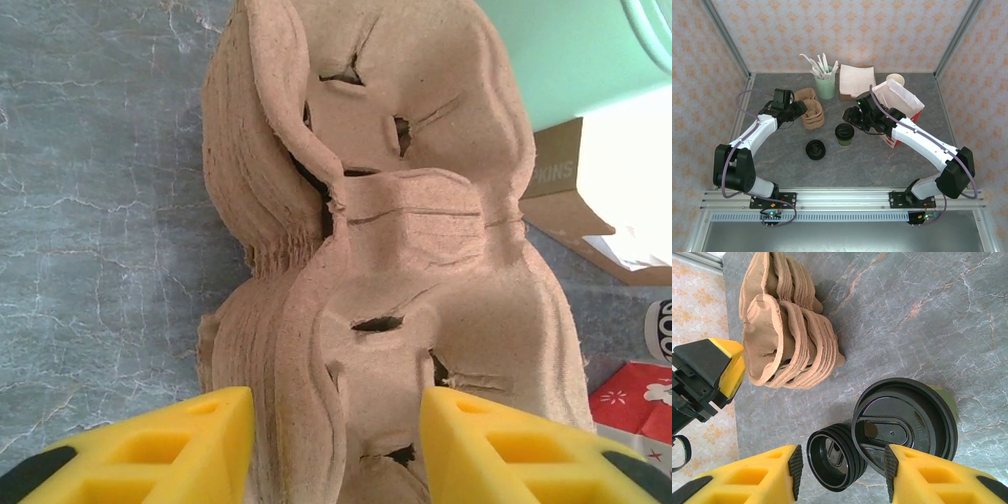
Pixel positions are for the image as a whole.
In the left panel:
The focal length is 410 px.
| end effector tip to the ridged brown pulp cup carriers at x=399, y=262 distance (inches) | 1.6 |
